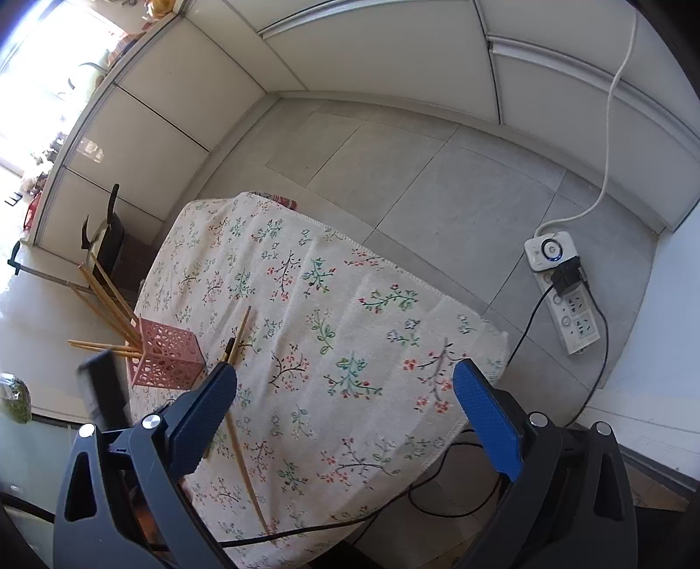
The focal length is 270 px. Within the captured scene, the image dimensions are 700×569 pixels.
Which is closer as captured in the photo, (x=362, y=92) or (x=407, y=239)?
(x=407, y=239)

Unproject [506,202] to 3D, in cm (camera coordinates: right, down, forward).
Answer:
(32.7, -17.7, 45.8)

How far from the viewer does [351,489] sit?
0.640ft

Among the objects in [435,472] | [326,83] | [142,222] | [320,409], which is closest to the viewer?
[320,409]

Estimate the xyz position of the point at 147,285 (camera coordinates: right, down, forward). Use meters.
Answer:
(-0.472, -0.011, 0.516)

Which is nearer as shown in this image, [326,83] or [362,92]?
[362,92]

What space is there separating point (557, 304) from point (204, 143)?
138.9 cm

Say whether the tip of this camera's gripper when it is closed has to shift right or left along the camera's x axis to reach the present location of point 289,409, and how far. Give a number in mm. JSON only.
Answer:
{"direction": "left", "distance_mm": 59}

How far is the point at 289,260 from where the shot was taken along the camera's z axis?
1.023ft

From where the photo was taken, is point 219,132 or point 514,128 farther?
point 219,132

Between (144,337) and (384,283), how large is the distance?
304 millimetres

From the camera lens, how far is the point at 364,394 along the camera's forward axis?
22.2 cm

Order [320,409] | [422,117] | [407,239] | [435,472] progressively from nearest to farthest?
[320,409] < [435,472] < [407,239] < [422,117]

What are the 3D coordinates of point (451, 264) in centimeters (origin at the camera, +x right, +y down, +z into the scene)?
(20.2, -4.8, 48.5)

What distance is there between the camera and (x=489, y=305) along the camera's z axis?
0.428 m

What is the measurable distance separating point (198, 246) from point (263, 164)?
0.640 metres

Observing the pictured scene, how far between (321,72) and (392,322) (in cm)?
82.8

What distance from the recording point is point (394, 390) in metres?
0.211

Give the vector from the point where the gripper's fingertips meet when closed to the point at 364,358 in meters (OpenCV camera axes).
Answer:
(0.016, 0.024, 0.102)

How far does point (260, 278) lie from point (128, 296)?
965 mm

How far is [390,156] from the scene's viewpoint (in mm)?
633

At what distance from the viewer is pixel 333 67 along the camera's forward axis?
0.582 meters

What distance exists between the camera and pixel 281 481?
22.9cm

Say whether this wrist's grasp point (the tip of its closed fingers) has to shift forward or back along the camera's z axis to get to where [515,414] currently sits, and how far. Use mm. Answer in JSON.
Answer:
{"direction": "back", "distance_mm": 62}

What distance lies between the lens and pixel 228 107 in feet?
3.135

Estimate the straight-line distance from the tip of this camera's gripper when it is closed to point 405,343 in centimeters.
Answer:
10.3

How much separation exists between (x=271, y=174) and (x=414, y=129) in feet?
1.671
